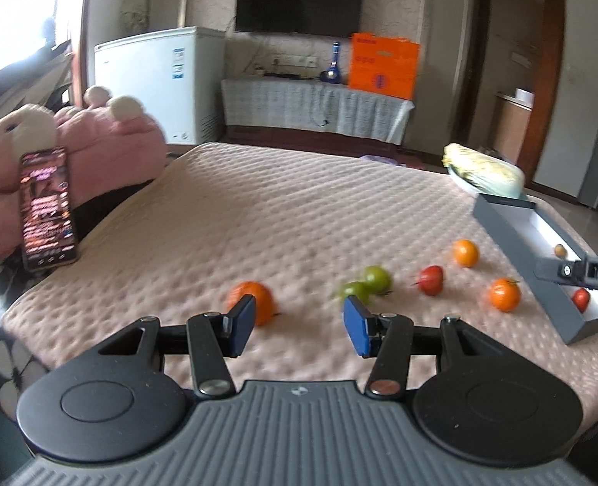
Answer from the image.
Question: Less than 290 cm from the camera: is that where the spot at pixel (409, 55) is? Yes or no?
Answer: Yes.

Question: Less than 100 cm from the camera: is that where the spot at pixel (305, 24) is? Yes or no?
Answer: No.

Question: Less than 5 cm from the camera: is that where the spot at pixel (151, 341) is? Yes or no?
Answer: No.

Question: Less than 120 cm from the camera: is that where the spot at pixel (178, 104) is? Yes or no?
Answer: No.

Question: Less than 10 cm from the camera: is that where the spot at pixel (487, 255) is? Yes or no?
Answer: No.

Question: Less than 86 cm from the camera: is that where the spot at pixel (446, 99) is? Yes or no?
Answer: No.

